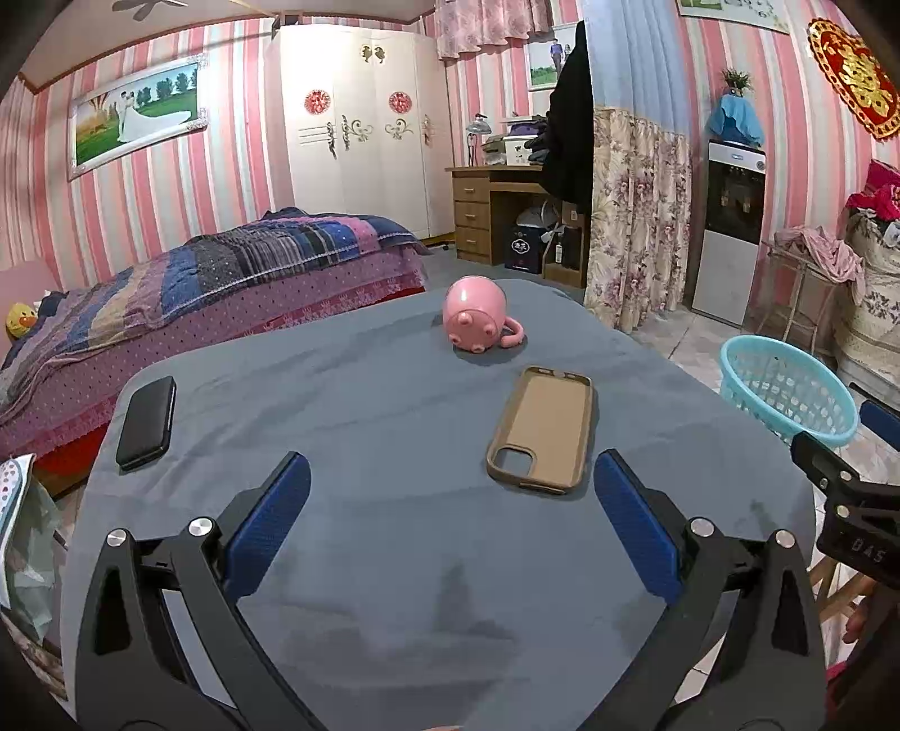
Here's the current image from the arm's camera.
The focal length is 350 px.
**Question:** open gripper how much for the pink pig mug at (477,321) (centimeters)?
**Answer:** 8.1 cm

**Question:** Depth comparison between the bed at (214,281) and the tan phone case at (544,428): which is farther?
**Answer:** the bed

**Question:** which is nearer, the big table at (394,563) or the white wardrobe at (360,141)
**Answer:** the big table

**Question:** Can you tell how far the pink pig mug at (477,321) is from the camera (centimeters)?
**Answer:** 38.6 cm

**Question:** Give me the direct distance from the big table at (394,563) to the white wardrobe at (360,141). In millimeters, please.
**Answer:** 2889 mm

